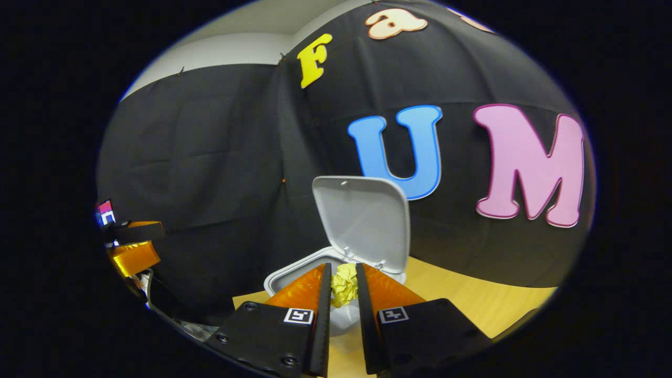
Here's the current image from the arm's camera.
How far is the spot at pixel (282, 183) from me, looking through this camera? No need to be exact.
35 in

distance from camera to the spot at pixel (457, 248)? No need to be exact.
18 in

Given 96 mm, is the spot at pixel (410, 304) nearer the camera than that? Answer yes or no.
yes

